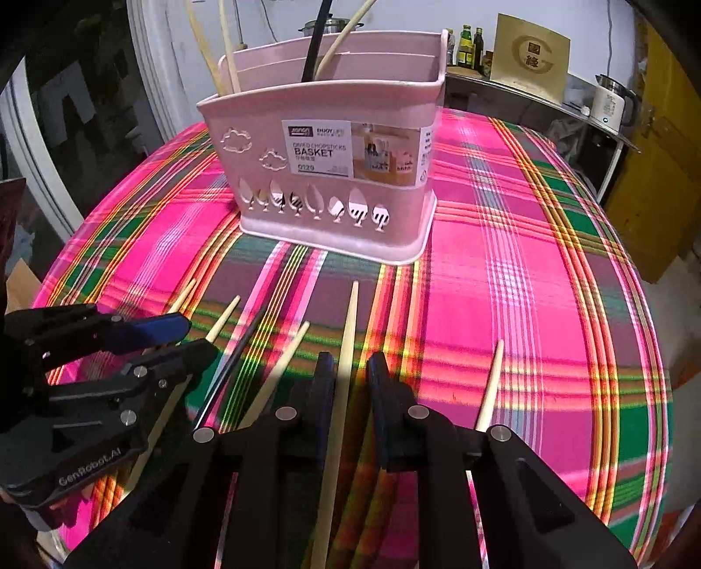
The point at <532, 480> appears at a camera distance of 5 cm.
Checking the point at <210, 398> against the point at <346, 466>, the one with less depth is the point at <346, 466>.
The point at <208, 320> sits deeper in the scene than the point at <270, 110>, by 4 cm.
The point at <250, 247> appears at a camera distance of 19 cm.
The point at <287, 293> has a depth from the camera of 16 cm.
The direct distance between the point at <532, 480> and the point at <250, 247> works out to 21 cm.
